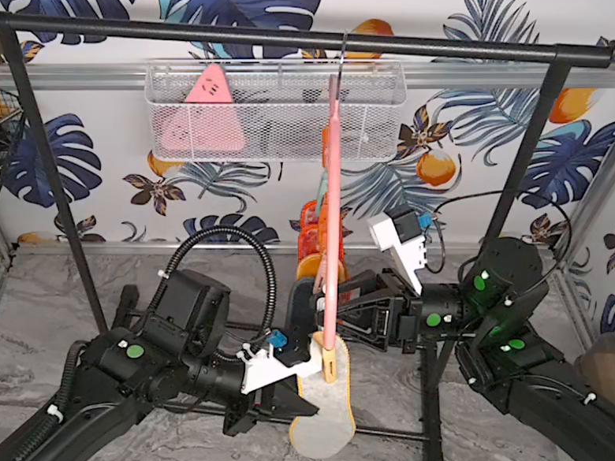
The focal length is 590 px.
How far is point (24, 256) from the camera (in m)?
1.250
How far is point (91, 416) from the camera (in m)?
0.501
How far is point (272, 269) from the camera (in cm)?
58.9
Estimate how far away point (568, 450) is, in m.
0.545
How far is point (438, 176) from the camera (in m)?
1.141
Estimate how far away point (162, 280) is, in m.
0.603
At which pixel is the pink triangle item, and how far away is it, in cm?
(206, 122), 88.9 cm
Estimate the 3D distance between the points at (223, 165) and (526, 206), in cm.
61.9
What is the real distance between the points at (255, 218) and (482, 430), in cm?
59.6
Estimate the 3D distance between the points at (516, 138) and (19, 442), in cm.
99.0
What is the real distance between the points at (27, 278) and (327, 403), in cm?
76.9
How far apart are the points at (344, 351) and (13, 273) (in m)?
0.833
